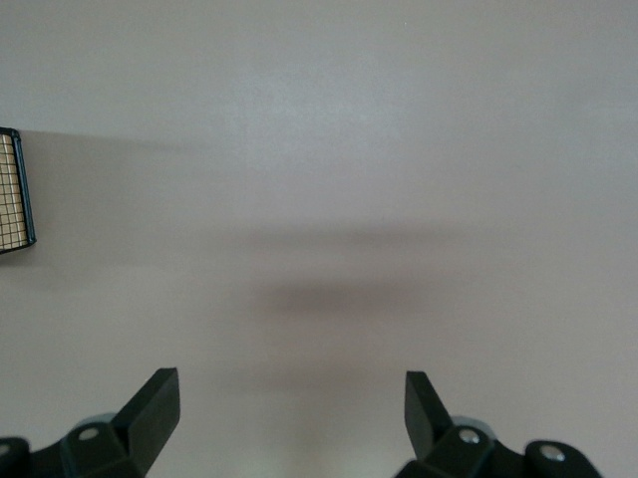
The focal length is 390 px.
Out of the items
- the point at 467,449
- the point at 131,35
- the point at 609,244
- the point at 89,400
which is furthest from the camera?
the point at 89,400

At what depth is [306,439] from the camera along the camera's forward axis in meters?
0.602

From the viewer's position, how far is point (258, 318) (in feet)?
1.850

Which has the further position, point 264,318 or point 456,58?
point 264,318

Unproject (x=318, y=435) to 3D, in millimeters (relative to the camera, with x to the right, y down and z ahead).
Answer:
(-5, 306, 601)

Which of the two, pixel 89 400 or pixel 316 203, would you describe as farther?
pixel 89 400

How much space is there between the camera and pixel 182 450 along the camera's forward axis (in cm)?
60.4

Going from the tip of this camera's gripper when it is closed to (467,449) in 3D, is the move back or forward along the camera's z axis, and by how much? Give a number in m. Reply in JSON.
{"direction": "back", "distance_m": 0.065}

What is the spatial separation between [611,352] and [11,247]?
87.0 cm

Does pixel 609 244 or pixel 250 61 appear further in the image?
pixel 609 244

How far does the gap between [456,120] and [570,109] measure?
0.155 metres

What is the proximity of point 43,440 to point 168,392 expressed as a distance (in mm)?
647

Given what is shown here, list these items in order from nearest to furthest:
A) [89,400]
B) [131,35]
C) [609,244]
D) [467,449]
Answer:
[467,449] → [131,35] → [609,244] → [89,400]

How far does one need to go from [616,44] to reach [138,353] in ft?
2.578

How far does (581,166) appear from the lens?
528 mm

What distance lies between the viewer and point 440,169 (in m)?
0.527

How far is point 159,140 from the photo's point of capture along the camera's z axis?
1.694 feet

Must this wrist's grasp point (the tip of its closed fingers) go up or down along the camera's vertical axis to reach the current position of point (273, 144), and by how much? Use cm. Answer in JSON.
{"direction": "up", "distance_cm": 18.9}

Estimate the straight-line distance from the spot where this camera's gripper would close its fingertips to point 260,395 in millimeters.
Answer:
466

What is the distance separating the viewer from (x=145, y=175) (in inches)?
20.66

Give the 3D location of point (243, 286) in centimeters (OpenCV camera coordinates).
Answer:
(-11.2, 6.6, 55.5)

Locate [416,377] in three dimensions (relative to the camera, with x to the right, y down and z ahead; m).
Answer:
(0.036, 0.052, 0.146)

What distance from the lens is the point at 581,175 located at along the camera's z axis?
0.530m

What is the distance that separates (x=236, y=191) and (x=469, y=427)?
0.465 metres

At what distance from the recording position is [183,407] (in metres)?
0.590

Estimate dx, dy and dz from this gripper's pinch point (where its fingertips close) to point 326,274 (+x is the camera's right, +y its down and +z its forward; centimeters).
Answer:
(1.8, -1.1, 38.9)

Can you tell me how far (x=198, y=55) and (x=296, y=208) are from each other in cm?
23.6
